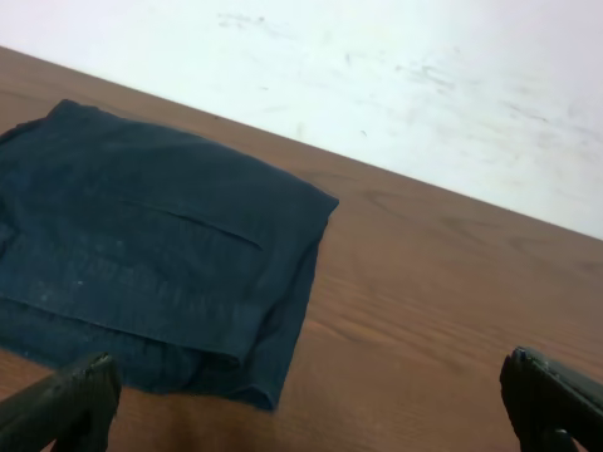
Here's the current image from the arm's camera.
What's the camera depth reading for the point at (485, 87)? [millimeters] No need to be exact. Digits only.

510

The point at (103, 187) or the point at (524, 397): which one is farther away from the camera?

point at (103, 187)

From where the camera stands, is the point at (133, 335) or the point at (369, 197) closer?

point at (133, 335)

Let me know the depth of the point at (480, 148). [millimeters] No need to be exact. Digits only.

552

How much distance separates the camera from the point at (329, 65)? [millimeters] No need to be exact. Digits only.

520

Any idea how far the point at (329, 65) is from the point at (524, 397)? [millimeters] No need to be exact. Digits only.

497

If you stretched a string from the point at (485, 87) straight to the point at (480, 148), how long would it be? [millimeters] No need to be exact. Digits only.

83

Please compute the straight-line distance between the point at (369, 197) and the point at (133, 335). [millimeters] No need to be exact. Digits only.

340

